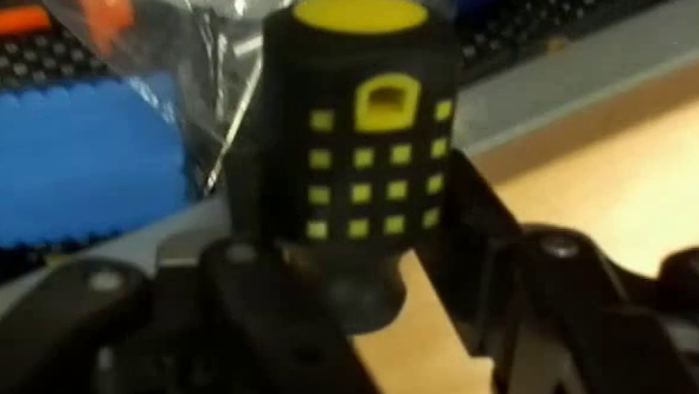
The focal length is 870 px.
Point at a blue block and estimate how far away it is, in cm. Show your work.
Pixel: (77, 146)
Edge pixels: (69, 85), (90, 237)
Span in the image = sqrt((90 - 69)**2 + (237 - 85)**2) = 153 px
Physical span ~ 4.0 cm
Distance = focal length * physical span / span in the image = 870 * 4.0 / 153 = 22.7 cm
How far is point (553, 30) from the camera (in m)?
0.280
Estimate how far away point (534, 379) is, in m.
0.115
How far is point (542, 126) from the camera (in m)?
0.188
